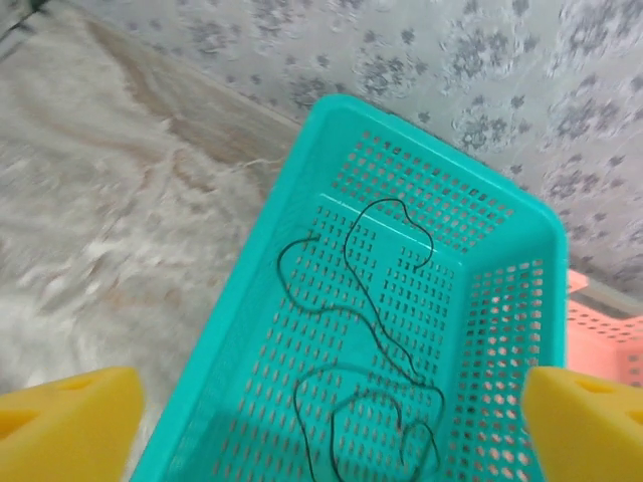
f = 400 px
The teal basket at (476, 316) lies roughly 34 cm from the fingertips.
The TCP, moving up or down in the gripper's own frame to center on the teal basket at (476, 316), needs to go 17 cm down.
